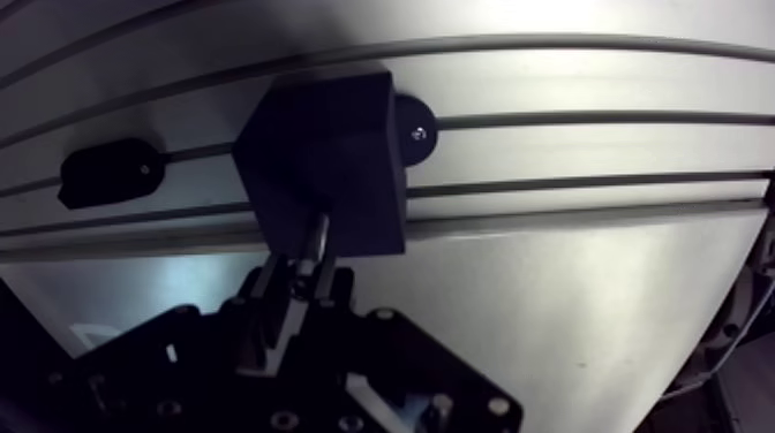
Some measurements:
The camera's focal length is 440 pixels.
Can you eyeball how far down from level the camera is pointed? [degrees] 53
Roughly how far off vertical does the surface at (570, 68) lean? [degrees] 90
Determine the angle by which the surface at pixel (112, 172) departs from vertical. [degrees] 68
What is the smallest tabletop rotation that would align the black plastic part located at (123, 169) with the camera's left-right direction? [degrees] 6
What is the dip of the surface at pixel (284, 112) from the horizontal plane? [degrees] 82
